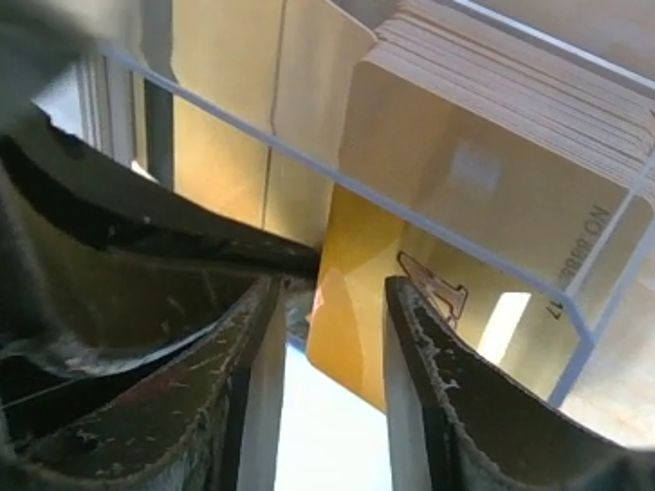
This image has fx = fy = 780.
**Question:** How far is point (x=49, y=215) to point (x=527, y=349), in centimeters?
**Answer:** roughly 8.8 centimeters

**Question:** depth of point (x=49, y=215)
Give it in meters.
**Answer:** roughly 0.114 meters

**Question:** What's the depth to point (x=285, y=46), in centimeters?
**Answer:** roughly 16.3 centimeters

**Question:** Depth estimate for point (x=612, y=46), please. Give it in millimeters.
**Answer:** roughly 137 millimeters

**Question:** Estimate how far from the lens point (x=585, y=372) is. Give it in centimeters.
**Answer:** roughly 18.5 centimeters

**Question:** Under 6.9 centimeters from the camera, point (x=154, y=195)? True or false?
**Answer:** false

